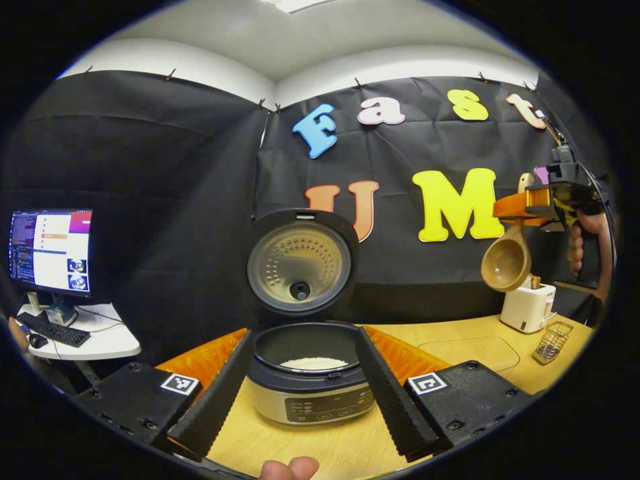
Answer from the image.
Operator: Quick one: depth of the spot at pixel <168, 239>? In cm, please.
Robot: 70.3 cm
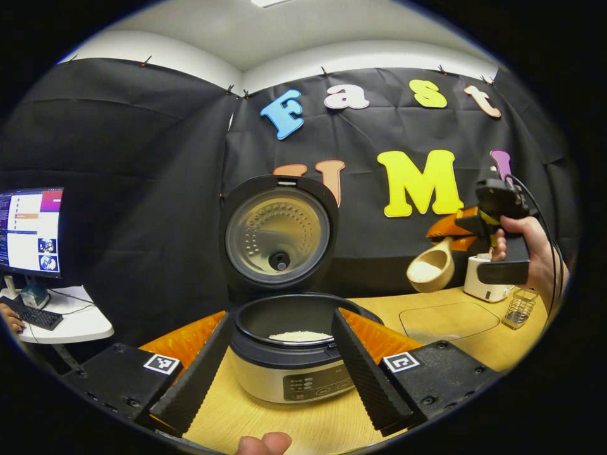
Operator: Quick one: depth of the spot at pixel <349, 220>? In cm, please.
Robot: 74.7 cm
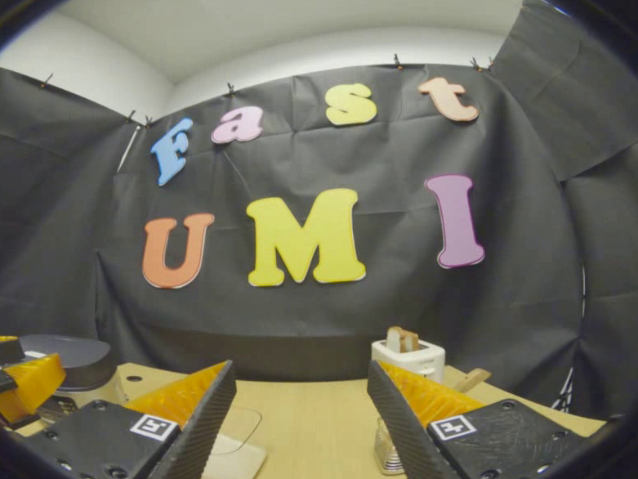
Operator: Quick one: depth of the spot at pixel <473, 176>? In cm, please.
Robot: 73.0 cm
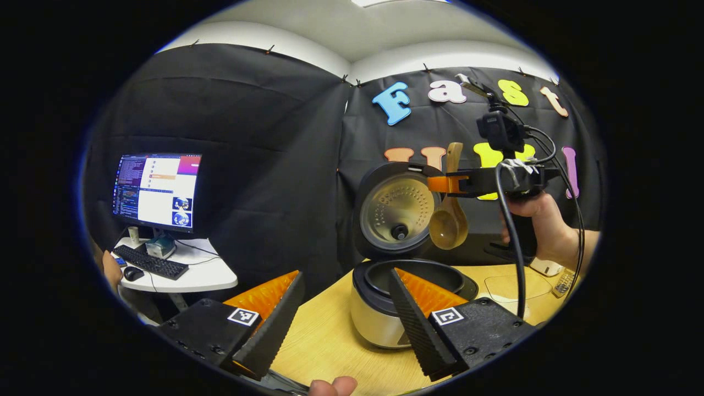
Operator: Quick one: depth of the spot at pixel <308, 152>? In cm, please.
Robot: 89.2 cm
